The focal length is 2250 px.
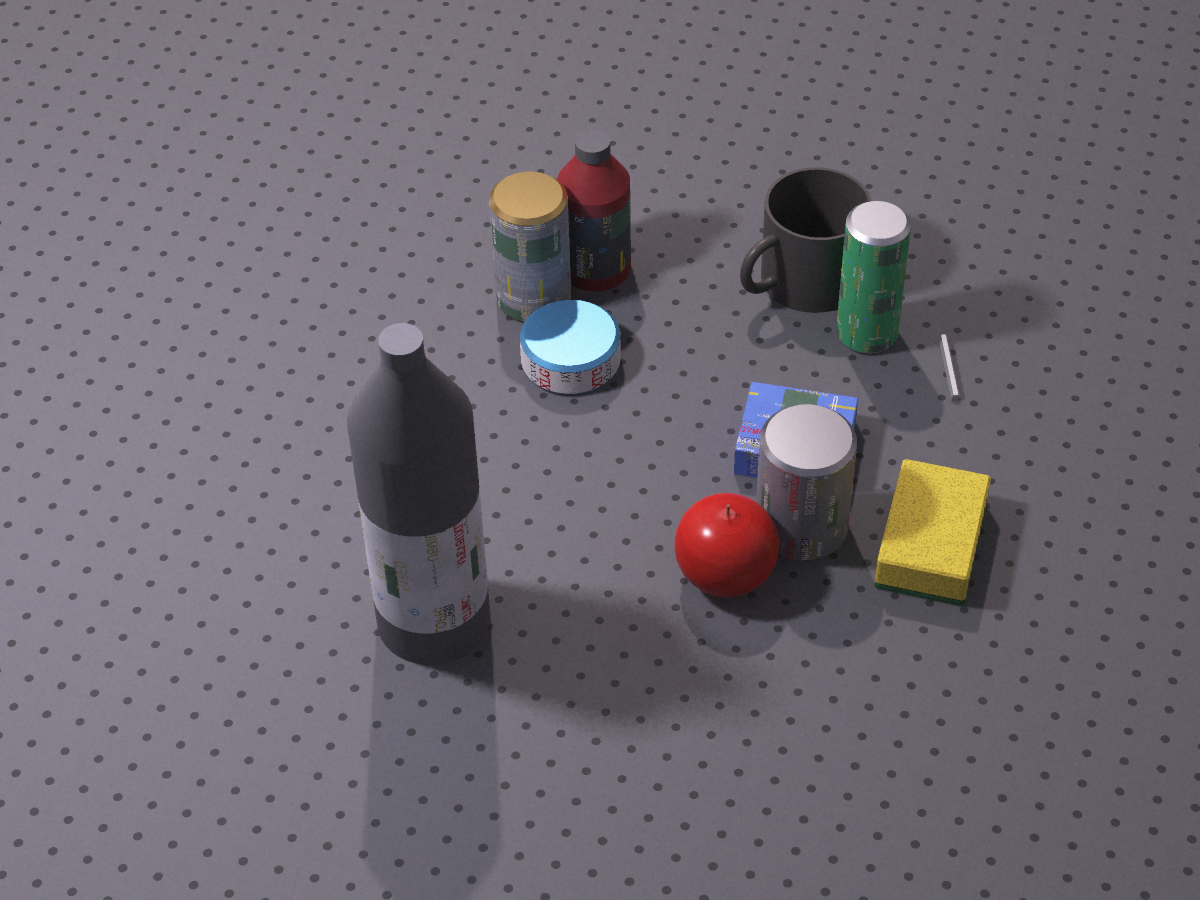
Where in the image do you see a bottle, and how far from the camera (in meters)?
(420,504), 1.574 meters

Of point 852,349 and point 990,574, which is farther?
point 852,349

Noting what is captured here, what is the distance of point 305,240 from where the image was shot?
2.028 metres

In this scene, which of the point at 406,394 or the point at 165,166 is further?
the point at 165,166

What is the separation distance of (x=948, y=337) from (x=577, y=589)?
0.416 m

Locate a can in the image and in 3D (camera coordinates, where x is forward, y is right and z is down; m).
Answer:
(807, 479), at (1.697, 0.156, 0.022)

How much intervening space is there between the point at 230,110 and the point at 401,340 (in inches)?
28.35

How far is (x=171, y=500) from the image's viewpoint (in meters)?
1.829

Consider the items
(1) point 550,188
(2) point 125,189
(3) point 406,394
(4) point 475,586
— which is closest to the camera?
(3) point 406,394

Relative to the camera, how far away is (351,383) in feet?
6.270

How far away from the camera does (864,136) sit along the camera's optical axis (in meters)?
2.109

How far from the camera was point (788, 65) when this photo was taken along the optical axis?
2180 mm

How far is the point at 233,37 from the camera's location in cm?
222.2

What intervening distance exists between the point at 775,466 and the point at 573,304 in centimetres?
29.9

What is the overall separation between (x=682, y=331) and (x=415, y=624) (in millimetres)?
411

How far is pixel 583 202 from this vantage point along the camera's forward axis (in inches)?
74.93

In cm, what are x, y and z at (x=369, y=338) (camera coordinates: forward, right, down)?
(194.6, -19.9, -9.6)

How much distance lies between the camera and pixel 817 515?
1.730 metres

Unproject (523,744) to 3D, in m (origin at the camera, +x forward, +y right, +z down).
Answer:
(1.667, -0.057, 0.218)
